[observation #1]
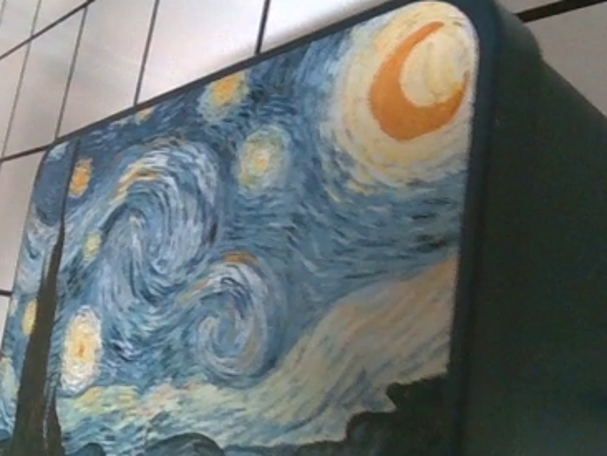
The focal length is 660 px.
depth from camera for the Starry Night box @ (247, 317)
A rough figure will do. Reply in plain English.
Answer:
From the look of it, the Starry Night box @ (247, 317) is 125 mm from the camera.
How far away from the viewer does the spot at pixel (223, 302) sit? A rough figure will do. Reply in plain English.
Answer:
The distance between the lens and the spot at pixel (223, 302) is 131 mm.
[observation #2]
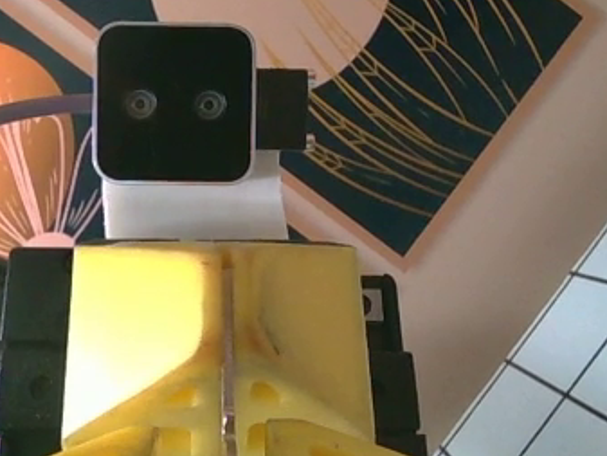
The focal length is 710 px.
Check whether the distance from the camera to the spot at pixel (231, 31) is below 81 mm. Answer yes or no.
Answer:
no
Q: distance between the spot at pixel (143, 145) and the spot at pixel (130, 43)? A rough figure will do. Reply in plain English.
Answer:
The 3D distance between the spot at pixel (143, 145) and the spot at pixel (130, 43) comes to 26 mm.
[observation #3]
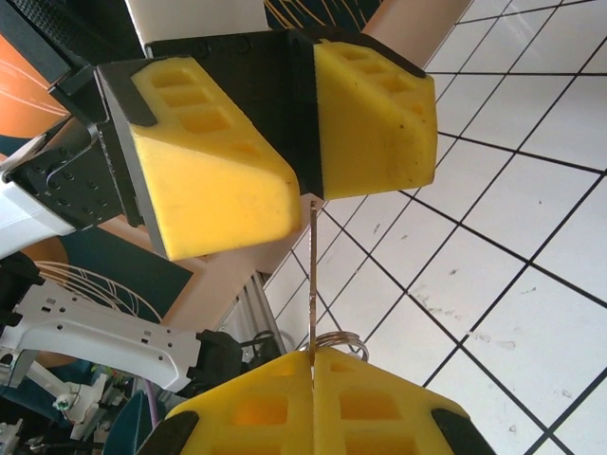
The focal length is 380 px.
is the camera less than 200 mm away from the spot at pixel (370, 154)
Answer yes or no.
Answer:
yes
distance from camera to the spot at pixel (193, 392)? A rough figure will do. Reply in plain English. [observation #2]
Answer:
Looking through the camera, the spot at pixel (193, 392) is about 102 mm away.
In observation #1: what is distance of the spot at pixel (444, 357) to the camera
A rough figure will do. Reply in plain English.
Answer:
Seen from the camera, the spot at pixel (444, 357) lies at a depth of 93 mm.
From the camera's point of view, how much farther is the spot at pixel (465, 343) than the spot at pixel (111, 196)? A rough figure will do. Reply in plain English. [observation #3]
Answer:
From the camera, the spot at pixel (465, 343) is more distant than the spot at pixel (111, 196) by 127 mm.
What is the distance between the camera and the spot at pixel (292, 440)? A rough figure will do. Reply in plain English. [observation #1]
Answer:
Seen from the camera, the spot at pixel (292, 440) lies at a depth of 109 mm.
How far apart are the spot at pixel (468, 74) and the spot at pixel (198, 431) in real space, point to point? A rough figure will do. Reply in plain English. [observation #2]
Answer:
The spot at pixel (468, 74) and the spot at pixel (198, 431) sit about 694 mm from each other.
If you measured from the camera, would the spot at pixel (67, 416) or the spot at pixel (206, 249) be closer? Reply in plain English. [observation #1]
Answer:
Comparing the spot at pixel (67, 416) with the spot at pixel (206, 249), the nearer to the camera is the spot at pixel (206, 249).
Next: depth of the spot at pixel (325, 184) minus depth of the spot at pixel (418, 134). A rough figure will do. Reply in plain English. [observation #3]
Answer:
Compared with the spot at pixel (418, 134), the spot at pixel (325, 184) is farther from the lens by 53 mm.
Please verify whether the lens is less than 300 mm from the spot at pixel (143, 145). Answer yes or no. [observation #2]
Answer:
yes
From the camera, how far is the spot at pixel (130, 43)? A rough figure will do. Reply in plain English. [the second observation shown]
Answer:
In camera coordinates, the spot at pixel (130, 43) has a depth of 178 mm.
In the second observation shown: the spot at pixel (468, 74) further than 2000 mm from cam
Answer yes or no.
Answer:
no
